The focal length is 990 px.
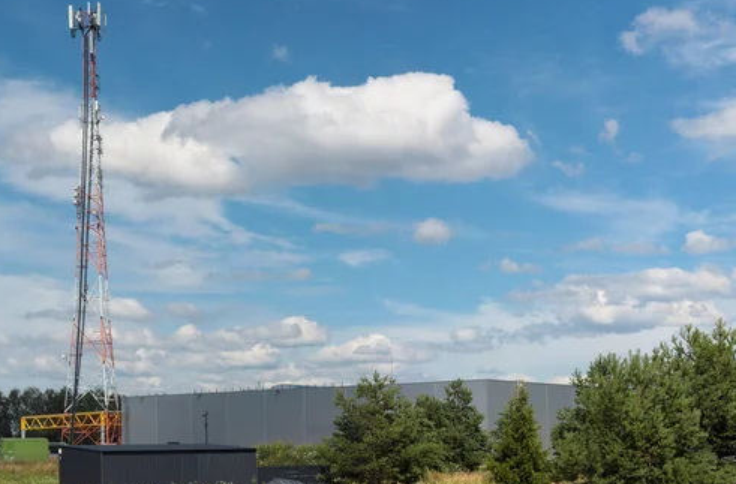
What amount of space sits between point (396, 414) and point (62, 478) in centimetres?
1390

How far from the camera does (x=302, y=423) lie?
72.7 meters

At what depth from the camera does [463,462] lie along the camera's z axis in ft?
172

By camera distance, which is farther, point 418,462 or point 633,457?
point 418,462

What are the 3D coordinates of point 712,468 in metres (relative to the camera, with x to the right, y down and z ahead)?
(9.12, 5.99, 26.02)

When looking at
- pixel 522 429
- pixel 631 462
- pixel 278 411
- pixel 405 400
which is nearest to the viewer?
pixel 631 462

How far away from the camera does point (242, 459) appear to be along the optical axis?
134 ft

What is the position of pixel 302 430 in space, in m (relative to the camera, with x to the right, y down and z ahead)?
(-4.86, 13.92, 72.62)

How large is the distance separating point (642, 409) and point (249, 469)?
1994 cm

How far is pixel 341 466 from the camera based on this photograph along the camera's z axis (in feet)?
131

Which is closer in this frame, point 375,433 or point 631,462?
point 631,462

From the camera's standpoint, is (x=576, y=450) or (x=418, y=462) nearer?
(x=576, y=450)

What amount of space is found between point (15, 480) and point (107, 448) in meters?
13.0

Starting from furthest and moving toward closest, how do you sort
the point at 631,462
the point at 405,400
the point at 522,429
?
the point at 405,400 > the point at 522,429 > the point at 631,462

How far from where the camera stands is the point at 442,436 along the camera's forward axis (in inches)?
2037

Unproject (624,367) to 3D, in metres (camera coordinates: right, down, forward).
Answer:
(7.03, 3.46, 27.06)

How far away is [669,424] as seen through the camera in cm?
2611

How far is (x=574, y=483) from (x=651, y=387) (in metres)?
3.89

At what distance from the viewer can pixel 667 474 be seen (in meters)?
25.0

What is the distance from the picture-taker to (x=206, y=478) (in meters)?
39.6

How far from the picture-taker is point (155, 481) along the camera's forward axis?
38.3 m

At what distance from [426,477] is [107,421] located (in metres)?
36.0

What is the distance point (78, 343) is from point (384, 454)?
32.8m
